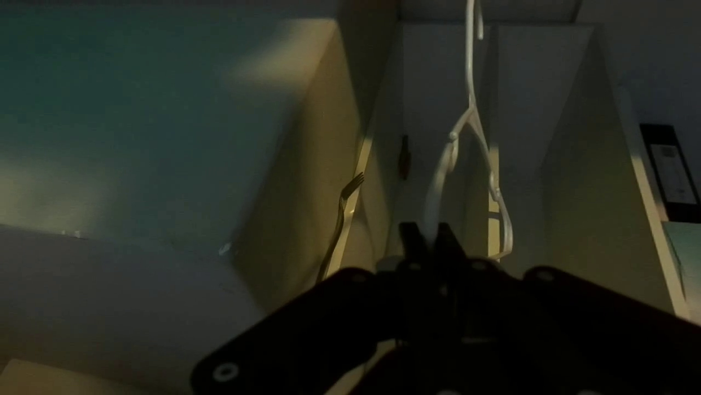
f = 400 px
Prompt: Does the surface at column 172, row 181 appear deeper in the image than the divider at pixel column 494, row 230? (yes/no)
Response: No.

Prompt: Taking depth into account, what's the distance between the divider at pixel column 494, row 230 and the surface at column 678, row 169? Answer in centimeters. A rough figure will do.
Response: Approx. 59 centimeters.

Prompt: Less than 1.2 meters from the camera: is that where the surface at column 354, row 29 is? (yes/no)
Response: Yes.

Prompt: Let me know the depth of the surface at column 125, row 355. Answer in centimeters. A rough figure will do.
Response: Approx. 55 centimeters.

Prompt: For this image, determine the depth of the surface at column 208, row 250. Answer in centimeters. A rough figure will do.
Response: Approx. 25 centimeters.

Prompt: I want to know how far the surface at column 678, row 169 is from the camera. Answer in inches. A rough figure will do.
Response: Approx. 32 inches.

